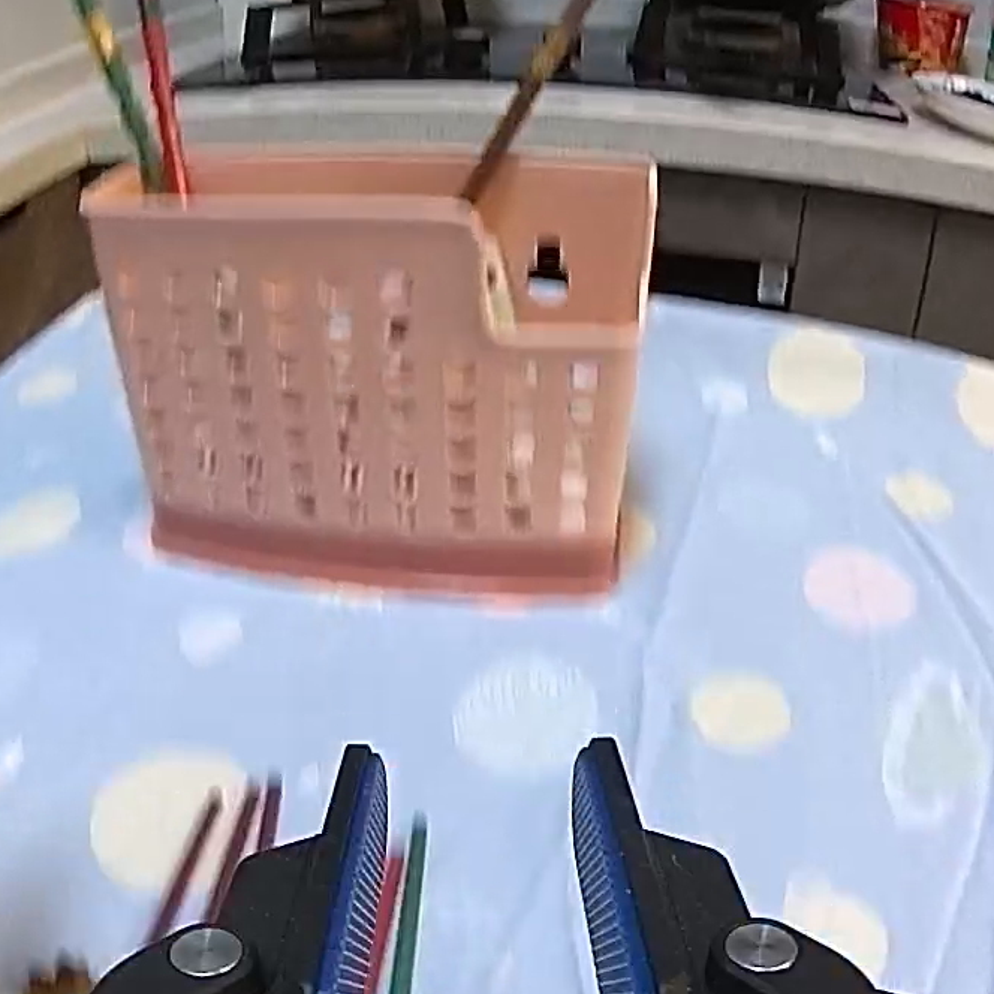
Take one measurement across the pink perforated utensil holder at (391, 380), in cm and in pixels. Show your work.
Actual size ≈ 15.6 cm
Opposite edges: (349, 583), (371, 154)
Size in the image = √((371 − 349)² + (583 − 154)²) = 430 px
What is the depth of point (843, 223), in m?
0.714
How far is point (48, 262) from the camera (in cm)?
79.8
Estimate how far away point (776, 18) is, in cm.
84.6
